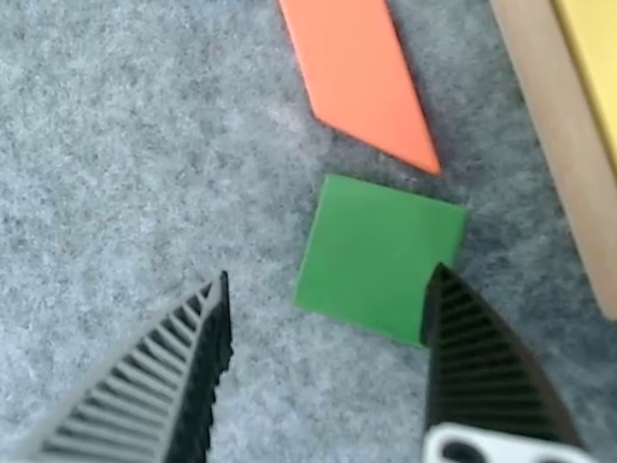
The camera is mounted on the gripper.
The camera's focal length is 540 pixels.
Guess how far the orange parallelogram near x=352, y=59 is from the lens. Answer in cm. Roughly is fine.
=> I'd say 14 cm.
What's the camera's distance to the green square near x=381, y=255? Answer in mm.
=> The green square near x=381, y=255 sits about 135 mm away.
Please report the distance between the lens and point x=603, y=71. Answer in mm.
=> Close to 125 mm.
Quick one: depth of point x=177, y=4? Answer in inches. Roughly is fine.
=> The depth is 6 in.
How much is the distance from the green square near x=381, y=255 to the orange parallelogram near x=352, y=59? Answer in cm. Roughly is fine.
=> ~5 cm
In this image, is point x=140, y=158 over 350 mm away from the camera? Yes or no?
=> no
